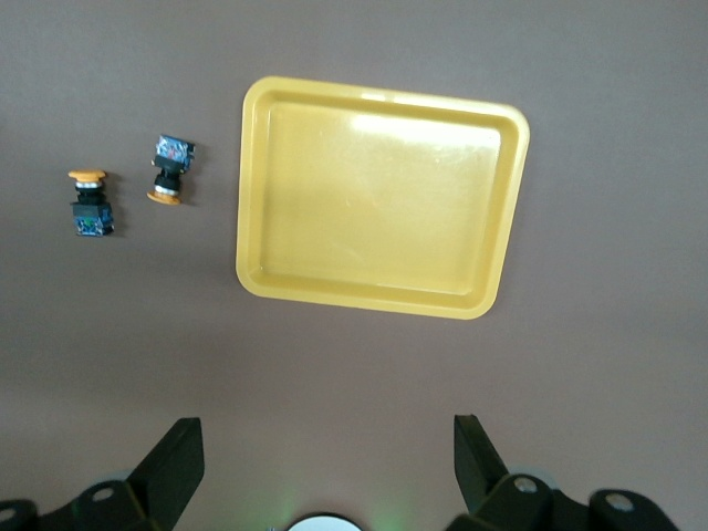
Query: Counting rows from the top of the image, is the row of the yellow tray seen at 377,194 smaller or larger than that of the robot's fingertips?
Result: smaller
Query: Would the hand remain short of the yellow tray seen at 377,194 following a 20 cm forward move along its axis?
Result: yes
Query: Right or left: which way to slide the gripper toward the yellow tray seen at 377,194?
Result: right
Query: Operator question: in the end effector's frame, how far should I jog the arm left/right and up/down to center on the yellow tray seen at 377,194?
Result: right 4.1 cm, then up 10.7 cm
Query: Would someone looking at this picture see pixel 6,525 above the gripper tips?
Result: no
